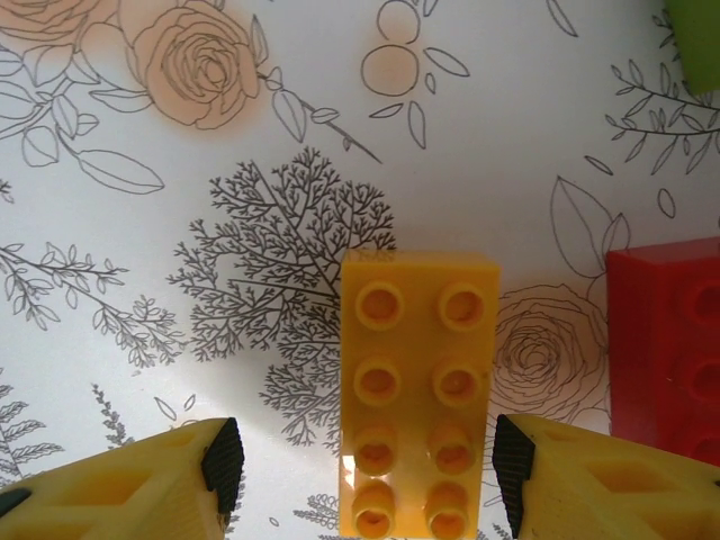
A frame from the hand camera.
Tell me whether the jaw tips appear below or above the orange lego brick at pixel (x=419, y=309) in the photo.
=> In the photo, the jaw tips are below the orange lego brick at pixel (x=419, y=309).
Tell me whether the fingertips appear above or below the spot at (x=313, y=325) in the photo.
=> The fingertips appear below the spot at (x=313, y=325) in the photo.
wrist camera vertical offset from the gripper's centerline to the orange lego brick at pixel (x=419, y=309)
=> Looks like 0.028 m up.
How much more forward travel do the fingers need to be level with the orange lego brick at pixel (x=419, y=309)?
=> Approx. 0.006 m.
